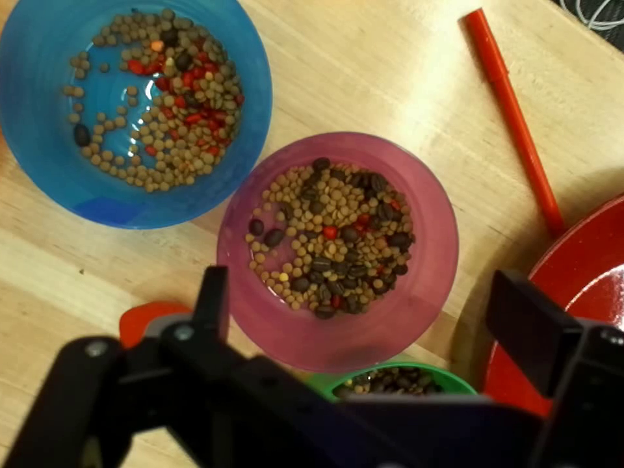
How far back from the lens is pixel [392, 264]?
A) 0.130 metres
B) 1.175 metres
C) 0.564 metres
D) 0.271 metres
D
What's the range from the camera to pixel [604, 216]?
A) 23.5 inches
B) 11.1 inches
B
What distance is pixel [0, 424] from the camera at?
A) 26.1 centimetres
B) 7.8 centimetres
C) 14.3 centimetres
A
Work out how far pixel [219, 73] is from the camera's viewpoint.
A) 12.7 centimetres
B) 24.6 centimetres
B
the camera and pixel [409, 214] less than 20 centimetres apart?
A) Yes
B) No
B
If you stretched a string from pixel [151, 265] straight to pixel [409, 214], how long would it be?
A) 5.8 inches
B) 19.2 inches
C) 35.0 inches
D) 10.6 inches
A
